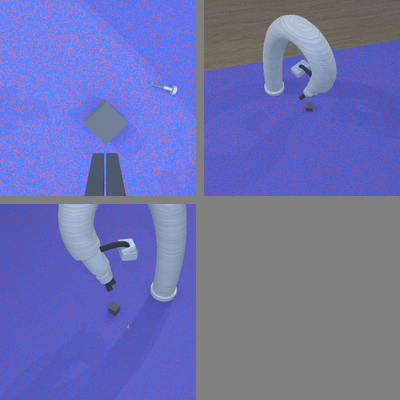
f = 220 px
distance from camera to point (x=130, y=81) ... 24 cm
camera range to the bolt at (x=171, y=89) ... 24 cm
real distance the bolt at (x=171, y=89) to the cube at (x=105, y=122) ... 8 cm
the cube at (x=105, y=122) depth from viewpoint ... 21 cm
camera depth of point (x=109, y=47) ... 24 cm
